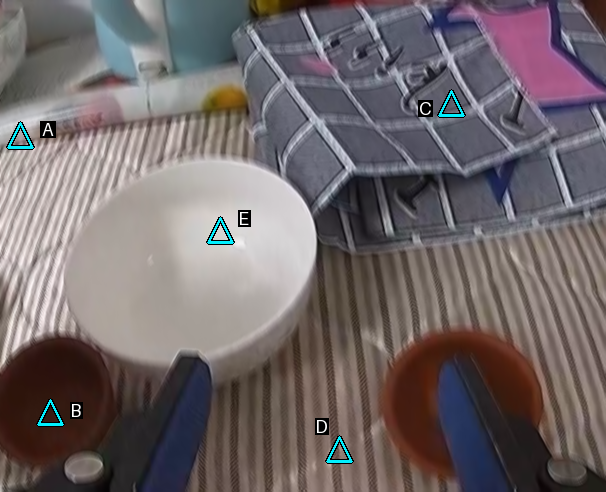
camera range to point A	38.0cm
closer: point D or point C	point D
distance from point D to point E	12.9cm
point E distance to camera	27.9cm
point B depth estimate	23.9cm
